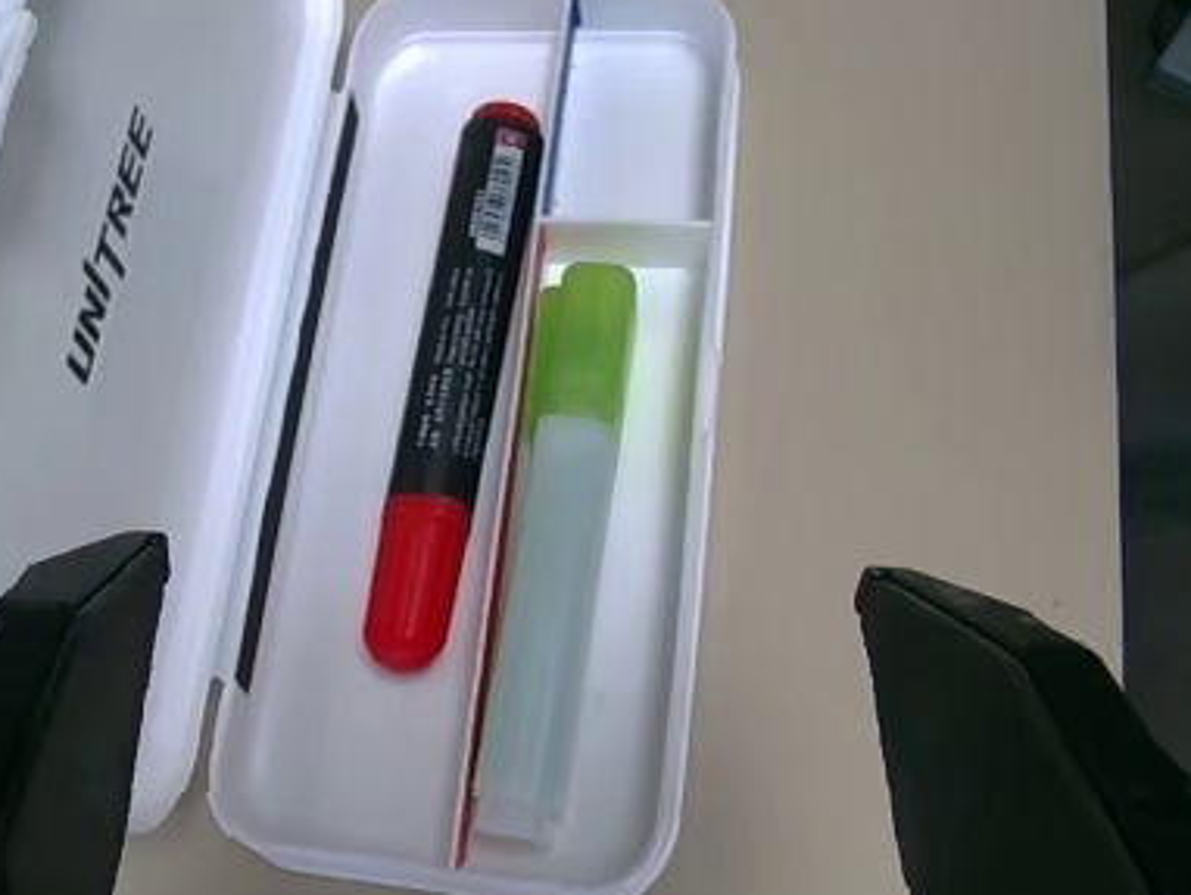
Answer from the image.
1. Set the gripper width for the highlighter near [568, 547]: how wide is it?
1.8 cm wide.
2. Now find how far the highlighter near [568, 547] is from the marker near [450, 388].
Around 4.2 cm.
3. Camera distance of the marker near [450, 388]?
Roughly 24.6 cm from the viewpoint.
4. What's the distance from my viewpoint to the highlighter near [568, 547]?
Estimated at 23.0 cm.
